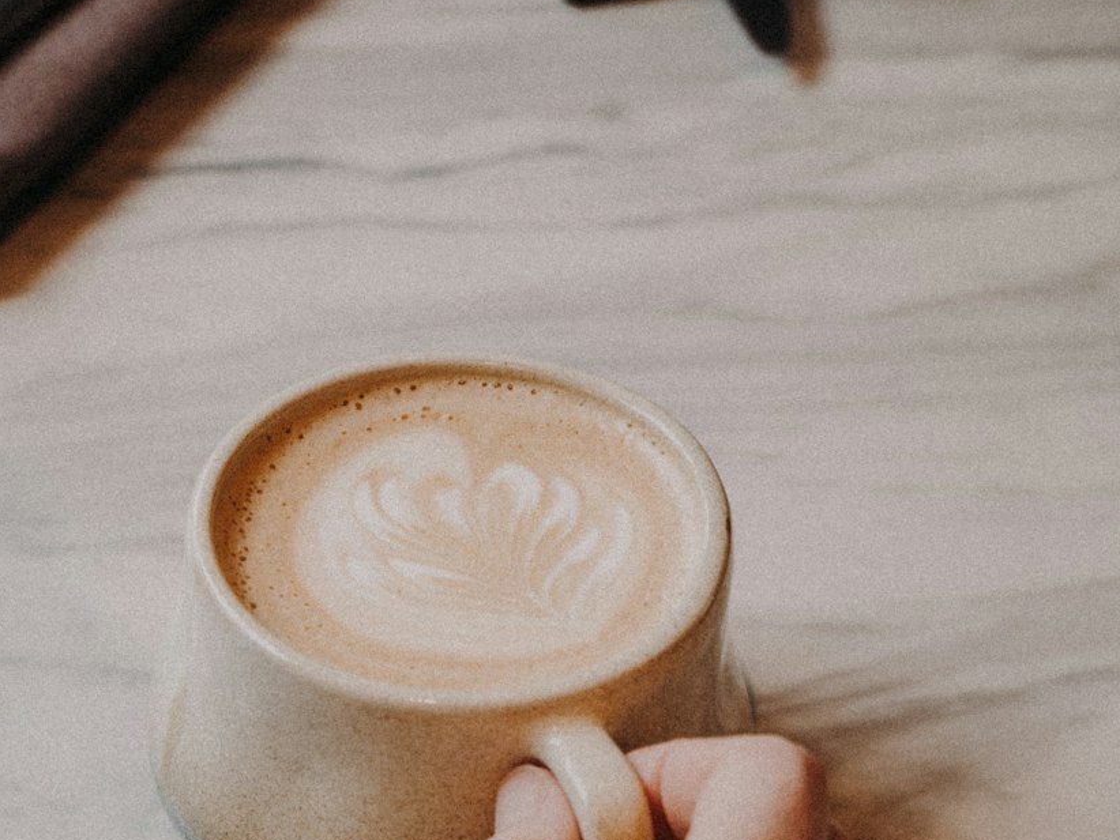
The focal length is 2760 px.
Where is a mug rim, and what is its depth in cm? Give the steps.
Pixel: (466, 696)
Edge pixels: (185, 545), (728, 537)
Size in the image = √((728 − 185)² + (545 − 537)²) = 543 px
True size ≈ 8.6 cm
Distance from the camera = focal length × true size ÷ size in the image = 2760 × 8.6 ÷ 543 = 43.7 cm
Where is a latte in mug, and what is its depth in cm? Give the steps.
Pixel: (458, 531)
Edge pixels: (214, 519), (703, 539)
Size in the image = √((703 − 214)² + (539 − 519)²) = 489 px
True size ≈ 8.4 cm
Distance from the camera = focal length × true size ÷ size in the image = 2760 × 8.4 ÷ 489 = 47.4 cm
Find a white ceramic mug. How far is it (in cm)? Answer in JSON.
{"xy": [414, 744], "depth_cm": 42.1}
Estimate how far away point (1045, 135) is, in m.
0.648
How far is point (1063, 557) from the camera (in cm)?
53.7
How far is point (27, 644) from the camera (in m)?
0.508
